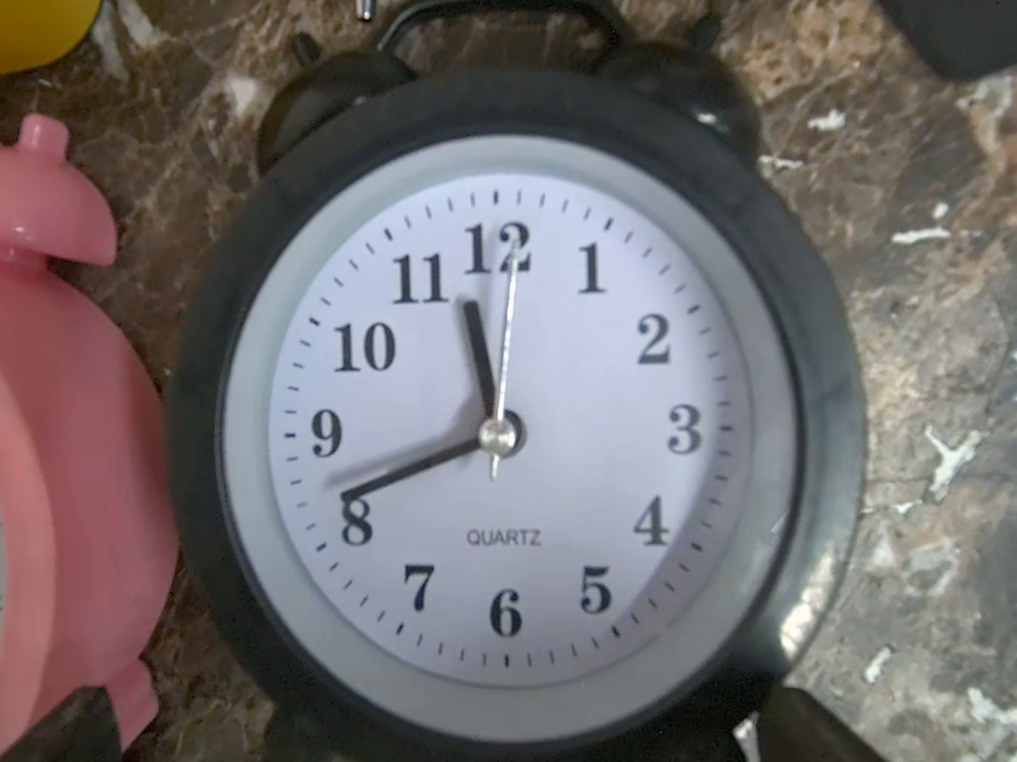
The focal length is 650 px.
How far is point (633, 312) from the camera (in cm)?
10.7
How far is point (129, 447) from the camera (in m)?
0.124
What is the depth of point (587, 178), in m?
0.101
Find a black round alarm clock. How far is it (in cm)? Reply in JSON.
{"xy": [517, 388], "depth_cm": 11.0}
